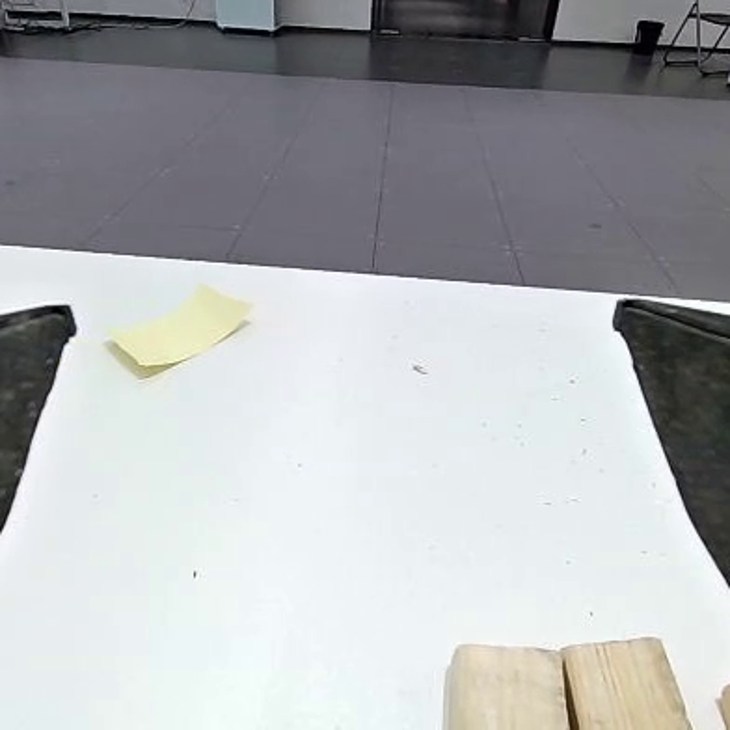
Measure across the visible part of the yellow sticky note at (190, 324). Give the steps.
Real size ≈ 8.2 cm
Edges: (131, 355), (237, 300)
Size in the image = sqrt((237 - 131)^2 + (355 - 300)^2) = 119 px
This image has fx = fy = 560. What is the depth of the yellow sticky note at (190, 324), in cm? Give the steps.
Depth = focal length * real size / size in the image = 560 * 8.2 / 119 = 38.6 cm
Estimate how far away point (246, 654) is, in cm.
21.6
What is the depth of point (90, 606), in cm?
22.8
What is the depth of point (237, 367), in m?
0.356
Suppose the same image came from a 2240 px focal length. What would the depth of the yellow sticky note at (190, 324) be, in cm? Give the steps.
Depth = focal length * real size / size in the image = 2240 * 8.2 / 119 = 154.4 cm
